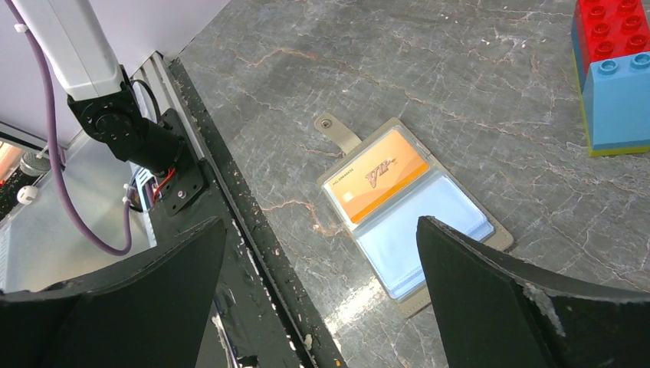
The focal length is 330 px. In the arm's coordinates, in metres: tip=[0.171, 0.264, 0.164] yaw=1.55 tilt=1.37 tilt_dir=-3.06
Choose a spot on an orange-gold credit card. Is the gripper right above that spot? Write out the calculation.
Orange-gold credit card: at (386, 168)
Where the gripper would land: (405, 278)
Offset right in the picture ≈ -0.005 m
Offset up in the picture ≈ 0.100 m
Picture right, in the arm's axes = (cos(yaw), sin(yaw)) = (cos(1.55), sin(1.55)) = (0.021, 1.000)
Picture up, in the arm's axes = (-sin(yaw), cos(yaw)) = (-1.000, 0.021)
Move = offset right * picture right + offset up * picture up = -0.005 * (0.021, 1.000) + 0.100 * (-1.000, 0.021) = (-0.100, -0.003) m
New position = tip + move = (0.171, 0.264) + (-0.100, -0.003) = (0.071, 0.261) m
Distance to move = sqrt((-0.100)^2 + (-0.003)^2) = 0.100 m
Lined up (within 0.02 m)? 0.100 >= 0.02, so no
